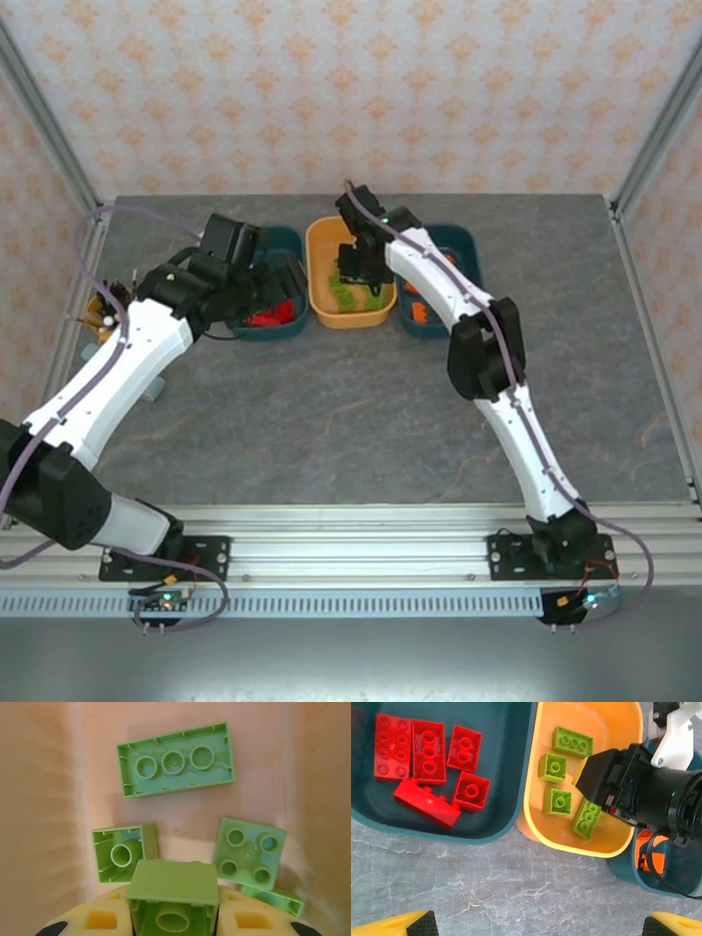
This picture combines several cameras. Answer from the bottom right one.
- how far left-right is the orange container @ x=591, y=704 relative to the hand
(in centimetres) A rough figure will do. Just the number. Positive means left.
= -8
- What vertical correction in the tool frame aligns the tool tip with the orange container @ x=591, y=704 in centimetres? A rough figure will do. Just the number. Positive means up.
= 8
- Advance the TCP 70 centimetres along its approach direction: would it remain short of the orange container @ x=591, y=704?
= No
